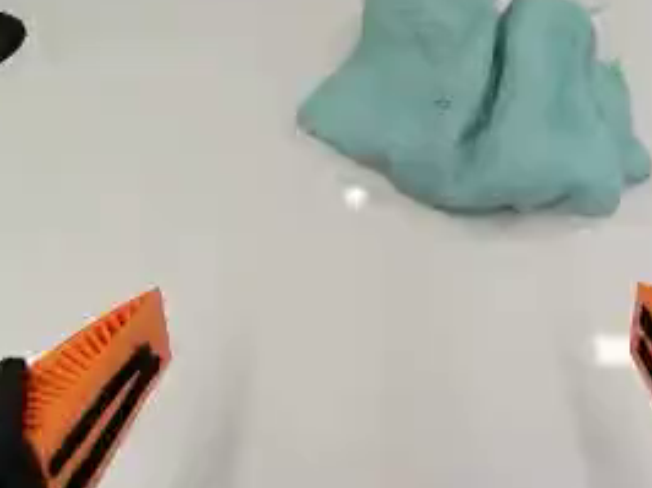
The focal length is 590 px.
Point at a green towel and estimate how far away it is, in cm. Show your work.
Pixel: (481, 106)
Endpoints: (363, 31), (646, 178)
Size in the image = √((646 − 363)² + (178 − 31)²) = 319 px
Real size ≈ 20.8 cm
Distance from the camera = focal length × real size ÷ size in the image = 590 × 20.8 ÷ 319 = 38.5 cm
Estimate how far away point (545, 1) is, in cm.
42.7
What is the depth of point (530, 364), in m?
0.28
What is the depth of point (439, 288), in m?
0.30
